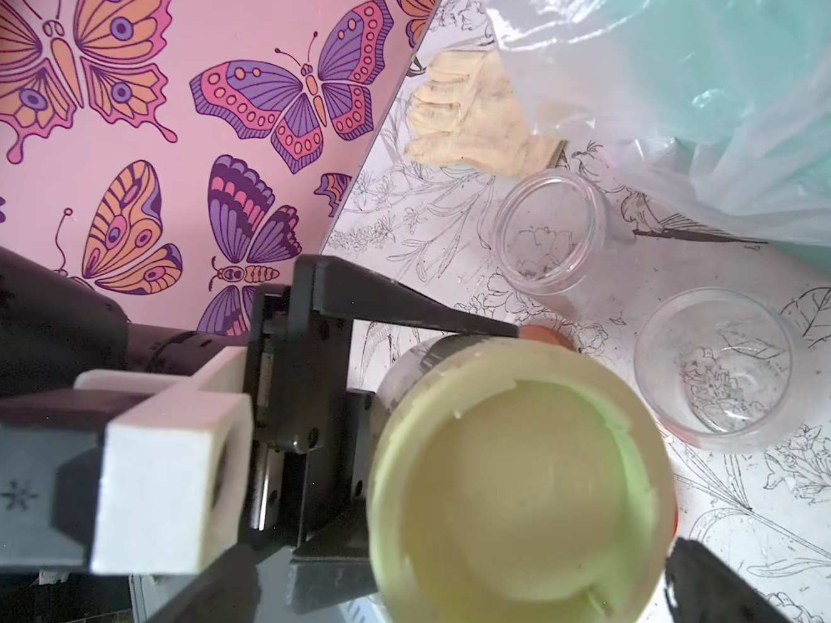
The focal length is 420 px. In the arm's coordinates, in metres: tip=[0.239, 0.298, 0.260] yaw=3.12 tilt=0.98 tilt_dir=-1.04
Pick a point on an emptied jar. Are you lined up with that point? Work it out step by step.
Emptied jar: at (562, 238)
Where the gripper would land, going straight down: (694, 511)
Offset right in the picture: about -0.036 m
Offset up in the picture: about 0.159 m
Picture right, in the arm's axes = (cos(yaw), sin(yaw)) = (cos(3.12), sin(3.12)) = (-1.000, 0.022)
Picture up, in the arm's axes = (-sin(yaw), cos(yaw)) = (-0.022, -1.000)
Move = offset right * picture right + offset up * picture up = -0.036 * (-1.000, 0.022) + 0.159 * (-0.022, -1.000) = (0.033, -0.160) m
Target = tip + move = (0.239, 0.298) + (0.033, -0.160) = (0.272, 0.138) m
Length of the move = sqrt(0.033^2 + (-0.160)^2) = 0.163 m
Lined up (within 0.02 m)? 0.163 >= 0.02, so no
